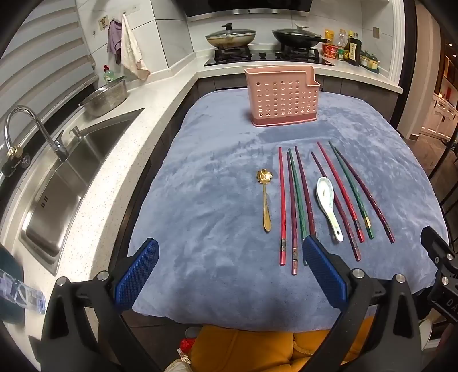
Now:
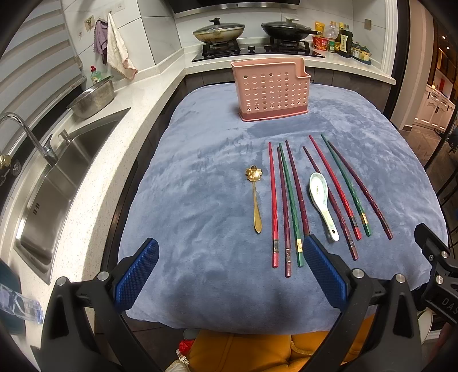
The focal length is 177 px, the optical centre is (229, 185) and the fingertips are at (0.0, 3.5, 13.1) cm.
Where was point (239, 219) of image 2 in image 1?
[250, 218]
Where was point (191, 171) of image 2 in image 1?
[205, 172]
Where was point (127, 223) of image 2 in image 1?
[139, 219]
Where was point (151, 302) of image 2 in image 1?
[160, 295]
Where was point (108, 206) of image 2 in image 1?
[121, 201]
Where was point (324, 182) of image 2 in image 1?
[331, 187]
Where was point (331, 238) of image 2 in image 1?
[336, 239]
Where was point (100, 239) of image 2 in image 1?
[112, 233]
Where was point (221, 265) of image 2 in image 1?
[231, 261]
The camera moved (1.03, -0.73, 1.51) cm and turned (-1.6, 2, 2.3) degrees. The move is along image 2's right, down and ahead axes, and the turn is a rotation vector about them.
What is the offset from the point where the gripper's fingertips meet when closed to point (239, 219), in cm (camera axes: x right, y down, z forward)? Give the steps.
In image 1: (250, 218)
Lens distortion: small
Corrected for the turn = (250, 218) rotated by (1.6, -2, -2.3) degrees = (245, 212)
Shift in y = 212 - 219 = -7 px, too small to triangulate
Depth by eye: about 26.3 cm
Right of the camera = (x - centre x) * depth / focal length = (239 - 229) * 26.3 / 177 = 1.5 cm
Down from the camera = (y - centre y) * depth / focal length = (219 - 185) * 26.3 / 177 = 5.1 cm
From the fingertips = (right, down, depth) - fingertips = (1.5, 5.1, 26.3) - (0.0, 3.5, 13.1) = (1.5, 1.6, 13.2) cm
Between the fingers? no
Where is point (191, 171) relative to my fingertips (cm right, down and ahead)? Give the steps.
In image 1: (205, 172)
Lens distortion: small
Corrected for the turn = (205, 172) rotated by (1.6, -2, -2.3) degrees = (198, 168)
Shift in x = 198 - 191 = 7 px, too small to triangulate
Depth by eye: about 33.3 cm
Right of the camera = (x - centre x) * depth / focal length = (191 - 229) * 33.3 / 177 = -7.1 cm
Down from the camera = (y - centre y) * depth / focal length = (171 - 185) * 33.3 / 177 = -2.6 cm
From the fingertips = (right, down, depth) - fingertips = (-7.1, -2.6, 33.3) - (0.0, 3.5, 13.1) = (-7.1, -6.1, 20.2) cm
Between the fingers? no
